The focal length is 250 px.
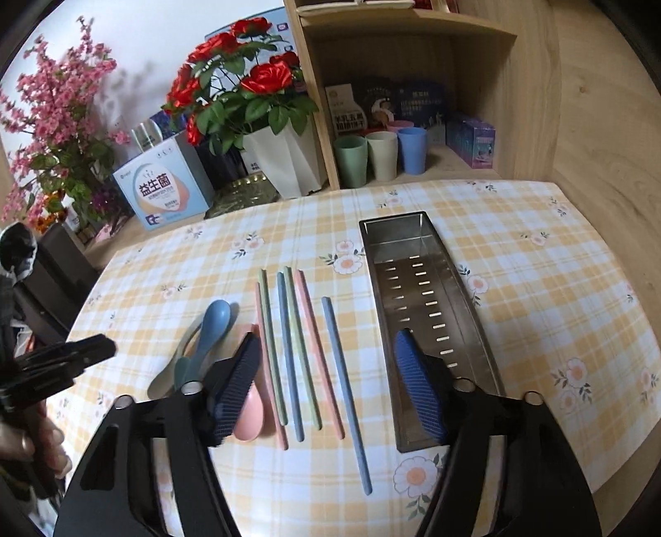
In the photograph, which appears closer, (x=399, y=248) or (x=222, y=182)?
(x=399, y=248)

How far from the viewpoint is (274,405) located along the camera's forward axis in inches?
9.04

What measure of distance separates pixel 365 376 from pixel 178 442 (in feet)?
0.700

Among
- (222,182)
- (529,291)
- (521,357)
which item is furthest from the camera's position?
(222,182)

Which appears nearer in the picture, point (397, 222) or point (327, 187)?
point (397, 222)

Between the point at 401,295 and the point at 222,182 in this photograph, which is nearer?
the point at 401,295

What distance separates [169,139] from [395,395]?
70.6 centimetres

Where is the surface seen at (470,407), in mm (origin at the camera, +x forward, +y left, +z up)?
(60, -44, -40)

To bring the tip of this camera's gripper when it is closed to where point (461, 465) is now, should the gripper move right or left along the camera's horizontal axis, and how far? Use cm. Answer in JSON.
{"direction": "right", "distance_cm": 3.1}

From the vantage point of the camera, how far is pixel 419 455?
172 mm

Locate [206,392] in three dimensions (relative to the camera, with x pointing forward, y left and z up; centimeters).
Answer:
(7.0, 3.9, -3.8)

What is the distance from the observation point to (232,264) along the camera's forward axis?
15.99 inches

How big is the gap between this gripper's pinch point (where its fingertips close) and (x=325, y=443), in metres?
0.137

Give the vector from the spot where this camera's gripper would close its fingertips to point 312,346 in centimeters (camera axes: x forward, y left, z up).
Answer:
(14.5, 1.7, -4.3)

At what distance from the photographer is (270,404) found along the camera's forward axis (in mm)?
234

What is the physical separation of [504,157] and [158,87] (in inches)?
43.14

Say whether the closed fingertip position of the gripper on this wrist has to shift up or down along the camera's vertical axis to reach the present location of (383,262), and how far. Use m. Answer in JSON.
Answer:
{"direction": "up", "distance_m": 0.053}

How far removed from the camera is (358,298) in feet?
1.010

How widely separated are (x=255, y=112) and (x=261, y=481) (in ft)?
1.637

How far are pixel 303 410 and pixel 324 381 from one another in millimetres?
36

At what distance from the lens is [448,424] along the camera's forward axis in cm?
5.9

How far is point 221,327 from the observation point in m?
0.305

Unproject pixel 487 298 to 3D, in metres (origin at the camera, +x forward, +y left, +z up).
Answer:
(0.264, -0.196, -0.029)

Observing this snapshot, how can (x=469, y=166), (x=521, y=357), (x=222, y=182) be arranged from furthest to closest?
1. (x=222, y=182)
2. (x=469, y=166)
3. (x=521, y=357)

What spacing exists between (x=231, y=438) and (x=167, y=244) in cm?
47.9

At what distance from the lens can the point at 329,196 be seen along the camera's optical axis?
490 mm

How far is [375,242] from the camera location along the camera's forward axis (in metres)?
0.364
